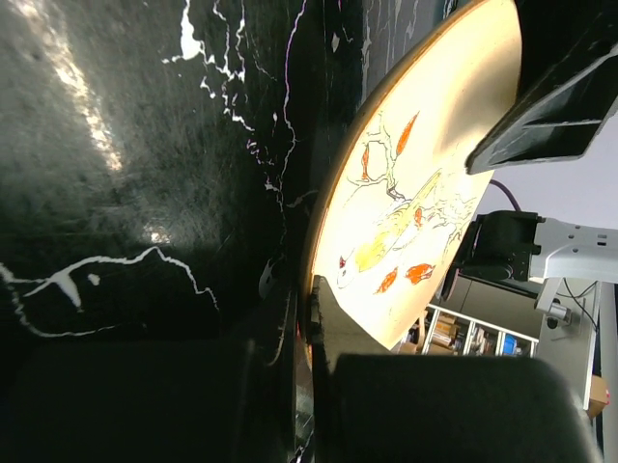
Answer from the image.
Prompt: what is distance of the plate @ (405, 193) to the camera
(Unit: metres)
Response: 0.210m from the camera.

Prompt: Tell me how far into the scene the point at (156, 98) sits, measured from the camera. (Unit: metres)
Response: About 0.072m.

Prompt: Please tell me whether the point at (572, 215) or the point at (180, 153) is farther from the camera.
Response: The point at (572, 215).

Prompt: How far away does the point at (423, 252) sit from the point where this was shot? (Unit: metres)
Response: Its depth is about 0.263m.

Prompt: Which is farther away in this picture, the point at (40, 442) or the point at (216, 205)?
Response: The point at (216, 205), by depth.

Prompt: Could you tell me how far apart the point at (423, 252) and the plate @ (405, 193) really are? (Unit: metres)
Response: Approximately 0.069m.

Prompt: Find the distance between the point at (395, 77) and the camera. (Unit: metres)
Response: Maybe 0.121m.

